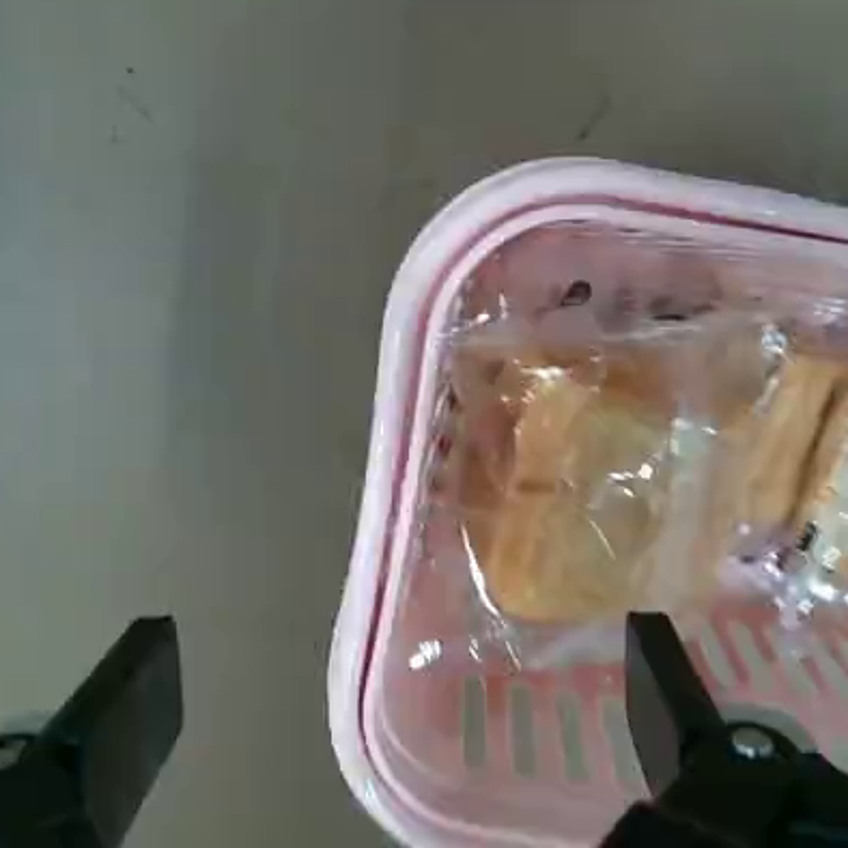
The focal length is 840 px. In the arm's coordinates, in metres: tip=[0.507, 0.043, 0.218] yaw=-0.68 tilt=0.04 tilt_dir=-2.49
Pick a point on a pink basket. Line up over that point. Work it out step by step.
Pink basket: at (463, 752)
Going straight down, the gripper lands at: (425, 506)
Error right in the picture ≈ 0.009 m
Error up in the picture ≈ -0.108 m
Picture right, in the arm's axes = (cos(yaw), sin(yaw)) = (cos(-0.68), sin(-0.68)) = (0.778, -0.629)
Picture up, in the arm's axes = (-sin(yaw), cos(yaw)) = (0.629, 0.778)
Move = error right × picture right + error up × picture up = 0.009 × (0.778, -0.629) + (-0.108) × (0.629, 0.778) = (-0.061, -0.090) m
New position = tip + move = (0.507, 0.043) + (-0.061, -0.090) = (0.446, -0.047) m
Distance to move = √((-0.061)² + (-0.090)²) = 0.109 m
Lined up to begin with (within 0.02 m)? 0.109 ≥ 0.02, so no
